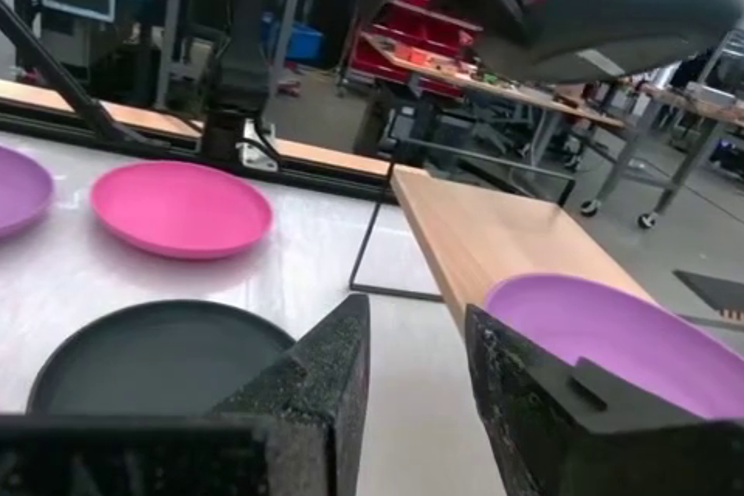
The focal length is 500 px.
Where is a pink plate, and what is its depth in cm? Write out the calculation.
Location: (179, 208)
Edges: (92, 200), (269, 220)
Span in the image = √((269 − 92)² + (220 − 200)²) = 178 px
True span ≈ 18.2 cm
Distance = focal length × true span / span in the image = 500 × 18.2 / 178 = 51.1 cm
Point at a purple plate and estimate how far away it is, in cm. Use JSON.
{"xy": [585, 321], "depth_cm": 32.6}
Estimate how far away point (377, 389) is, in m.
0.427
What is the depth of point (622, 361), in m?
0.310
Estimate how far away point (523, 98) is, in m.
3.153
